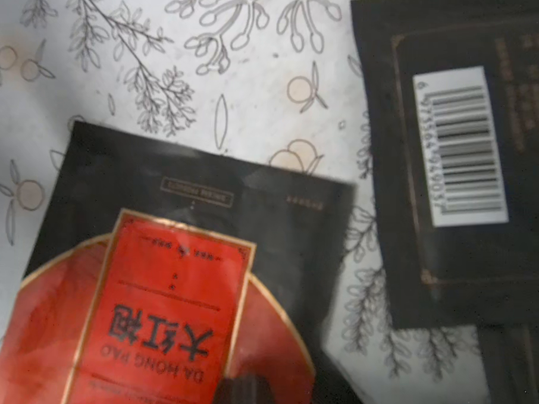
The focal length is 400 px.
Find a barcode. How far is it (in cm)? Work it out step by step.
Pixel: (451, 94)
Opposite edges: (448, 70), (470, 224)
Apparent size = √((470 − 448)² + (224 − 70)²) = 156 px
Real size ≈ 3.6 cm
Depth = focal length × real size ÷ apparent size = 400 × 3.6 ÷ 156 = 9.2 cm
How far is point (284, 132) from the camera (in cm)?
10.8
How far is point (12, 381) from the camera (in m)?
0.10
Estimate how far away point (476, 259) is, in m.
0.09
